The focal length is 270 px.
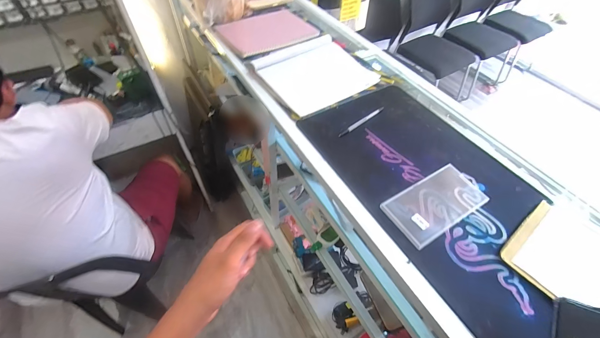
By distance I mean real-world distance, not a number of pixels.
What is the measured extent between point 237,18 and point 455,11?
207.0cm

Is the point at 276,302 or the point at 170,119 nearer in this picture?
the point at 170,119

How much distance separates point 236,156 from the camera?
147.2 cm

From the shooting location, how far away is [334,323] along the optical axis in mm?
1017

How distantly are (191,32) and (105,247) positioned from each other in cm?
105.2

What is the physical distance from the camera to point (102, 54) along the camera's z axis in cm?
119.9

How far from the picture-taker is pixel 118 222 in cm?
84.6

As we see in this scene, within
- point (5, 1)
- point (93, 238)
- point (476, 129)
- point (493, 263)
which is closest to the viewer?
point (493, 263)

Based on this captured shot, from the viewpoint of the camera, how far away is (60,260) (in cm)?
70.2

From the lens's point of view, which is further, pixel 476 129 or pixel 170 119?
pixel 170 119

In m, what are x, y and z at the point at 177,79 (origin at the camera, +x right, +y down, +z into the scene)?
(-0.668, -0.486, 1.452)

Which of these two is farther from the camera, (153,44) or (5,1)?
(153,44)

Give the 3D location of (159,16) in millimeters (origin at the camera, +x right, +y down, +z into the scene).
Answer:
(-645, -700, 1231)

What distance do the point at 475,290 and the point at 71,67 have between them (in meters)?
1.540

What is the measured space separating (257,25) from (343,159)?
65.0cm

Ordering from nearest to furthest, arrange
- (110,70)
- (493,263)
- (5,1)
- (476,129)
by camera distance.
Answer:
1. (493,263)
2. (476,129)
3. (5,1)
4. (110,70)

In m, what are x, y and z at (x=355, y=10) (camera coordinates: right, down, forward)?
(0.273, -0.783, 1.322)

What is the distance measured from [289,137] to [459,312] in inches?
15.68

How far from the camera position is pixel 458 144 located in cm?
55.0

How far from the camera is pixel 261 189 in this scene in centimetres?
135.7

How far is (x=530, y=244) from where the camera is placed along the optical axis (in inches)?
19.56

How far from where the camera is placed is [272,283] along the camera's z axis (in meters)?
1.413
